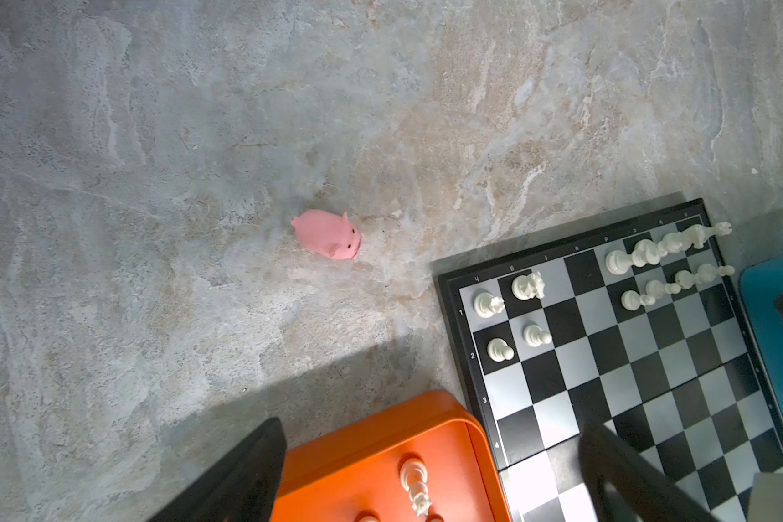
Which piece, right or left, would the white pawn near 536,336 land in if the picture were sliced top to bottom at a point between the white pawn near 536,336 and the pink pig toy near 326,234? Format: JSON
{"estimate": "right"}
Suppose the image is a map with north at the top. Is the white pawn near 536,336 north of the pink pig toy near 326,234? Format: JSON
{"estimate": "no"}
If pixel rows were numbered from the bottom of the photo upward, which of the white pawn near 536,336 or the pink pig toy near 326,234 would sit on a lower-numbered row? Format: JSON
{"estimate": "the white pawn"}
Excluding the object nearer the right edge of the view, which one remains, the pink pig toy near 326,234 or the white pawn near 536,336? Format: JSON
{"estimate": "the pink pig toy"}
